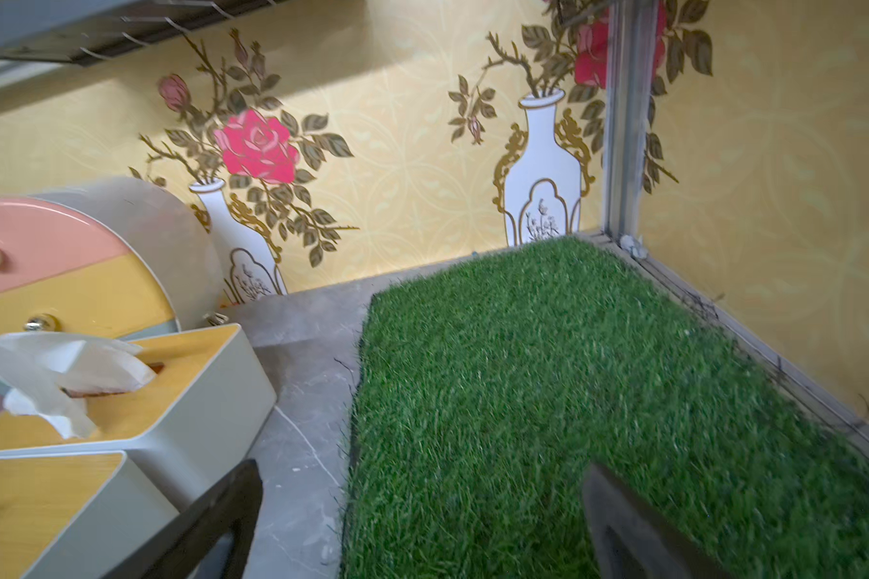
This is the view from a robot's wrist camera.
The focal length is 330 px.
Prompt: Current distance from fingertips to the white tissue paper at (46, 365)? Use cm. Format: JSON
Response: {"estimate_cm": 29.5}

